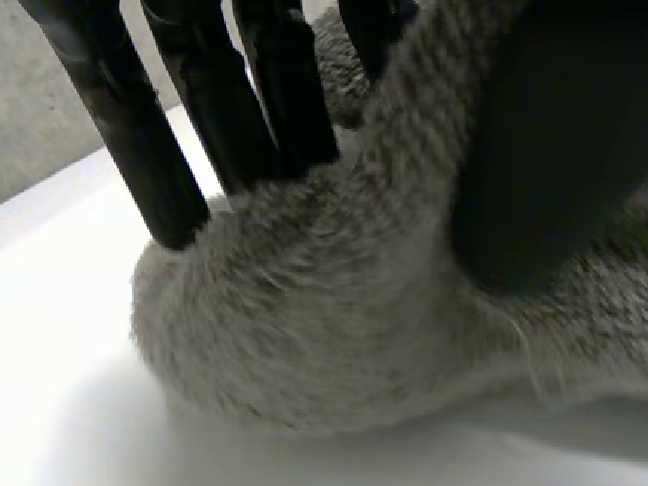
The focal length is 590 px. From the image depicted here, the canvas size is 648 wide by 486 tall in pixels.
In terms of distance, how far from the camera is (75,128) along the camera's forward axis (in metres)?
0.60

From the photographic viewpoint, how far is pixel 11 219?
0.52 metres

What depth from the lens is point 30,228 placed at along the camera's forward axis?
0.49 m

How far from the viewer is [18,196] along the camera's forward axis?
560 mm

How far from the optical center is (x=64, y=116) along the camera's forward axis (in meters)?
0.59

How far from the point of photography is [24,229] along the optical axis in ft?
1.61

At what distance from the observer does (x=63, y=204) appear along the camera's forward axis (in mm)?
517

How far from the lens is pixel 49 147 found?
587 mm

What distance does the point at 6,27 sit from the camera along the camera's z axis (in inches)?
21.73
